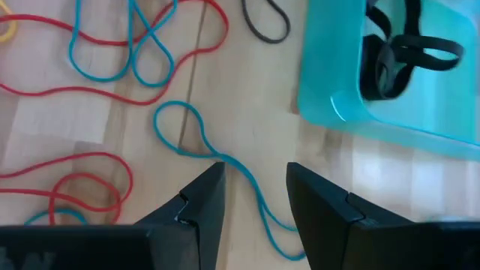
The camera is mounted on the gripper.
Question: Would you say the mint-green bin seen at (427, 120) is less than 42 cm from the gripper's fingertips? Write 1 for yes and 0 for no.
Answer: 1

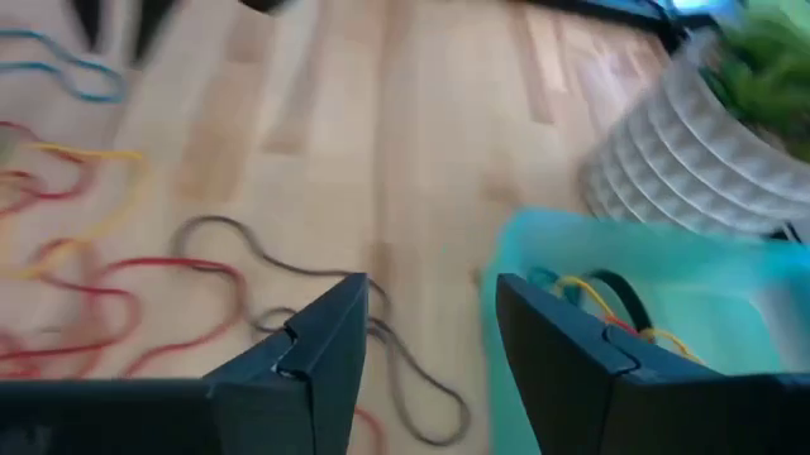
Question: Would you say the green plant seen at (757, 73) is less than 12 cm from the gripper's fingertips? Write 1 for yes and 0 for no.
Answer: 0

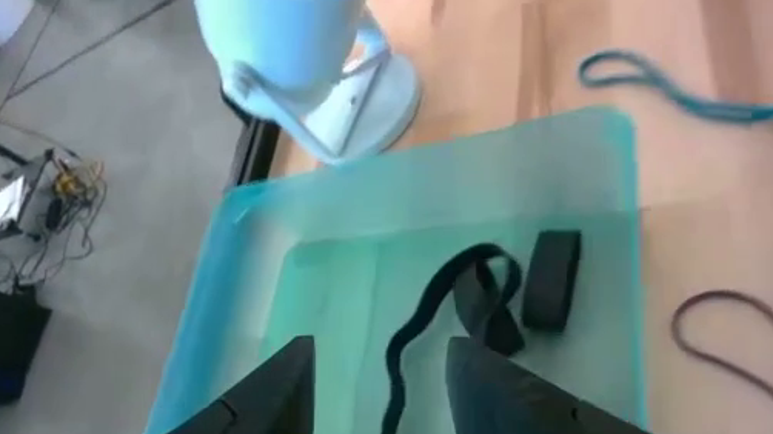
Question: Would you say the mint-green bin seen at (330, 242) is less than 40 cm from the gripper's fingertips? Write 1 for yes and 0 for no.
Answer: 1

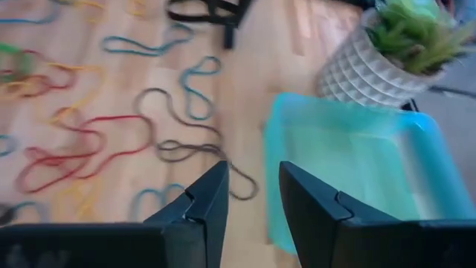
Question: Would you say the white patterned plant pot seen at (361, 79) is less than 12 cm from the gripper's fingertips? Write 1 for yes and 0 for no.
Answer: 0

